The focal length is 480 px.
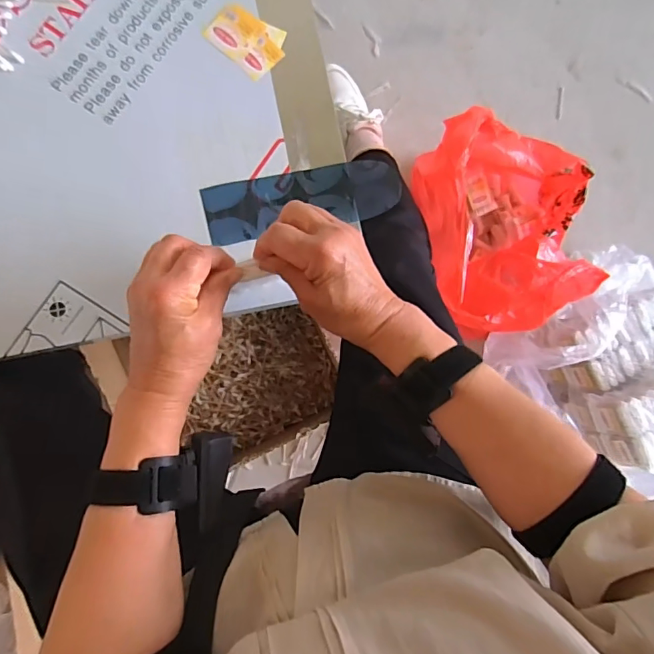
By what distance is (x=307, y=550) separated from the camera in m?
0.32

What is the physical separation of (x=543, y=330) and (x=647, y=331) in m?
0.17

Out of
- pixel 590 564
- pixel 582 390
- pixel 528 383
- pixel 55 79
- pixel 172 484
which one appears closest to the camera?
pixel 590 564

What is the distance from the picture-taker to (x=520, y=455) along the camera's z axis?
29.4 centimetres

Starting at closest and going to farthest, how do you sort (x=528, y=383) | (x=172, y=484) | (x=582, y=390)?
(x=172, y=484), (x=528, y=383), (x=582, y=390)

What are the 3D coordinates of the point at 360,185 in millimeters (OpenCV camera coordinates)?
(33, -142, 472)

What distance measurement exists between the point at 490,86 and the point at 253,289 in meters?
0.82

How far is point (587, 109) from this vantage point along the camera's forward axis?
98.0cm

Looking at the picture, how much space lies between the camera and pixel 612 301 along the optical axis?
75.7 centimetres

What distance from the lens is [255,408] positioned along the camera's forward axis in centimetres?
83.8

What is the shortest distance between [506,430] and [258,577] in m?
0.19

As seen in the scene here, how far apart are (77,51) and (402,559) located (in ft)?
1.73

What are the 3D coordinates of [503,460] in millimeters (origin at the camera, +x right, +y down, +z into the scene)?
(113, 85, 302)

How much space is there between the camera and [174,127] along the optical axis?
0.46m

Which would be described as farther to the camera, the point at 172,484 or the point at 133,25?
the point at 133,25

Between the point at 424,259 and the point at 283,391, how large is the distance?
0.39 metres

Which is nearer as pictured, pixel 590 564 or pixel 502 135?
pixel 590 564

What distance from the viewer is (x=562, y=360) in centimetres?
69.6

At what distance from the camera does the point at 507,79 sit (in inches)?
38.60

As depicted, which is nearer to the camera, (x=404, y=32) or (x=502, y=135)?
(x=502, y=135)

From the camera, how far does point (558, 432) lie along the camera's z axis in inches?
11.90

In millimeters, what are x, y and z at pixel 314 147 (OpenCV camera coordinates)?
(-12, -181, 471)

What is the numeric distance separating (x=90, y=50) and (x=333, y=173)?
26.2 centimetres
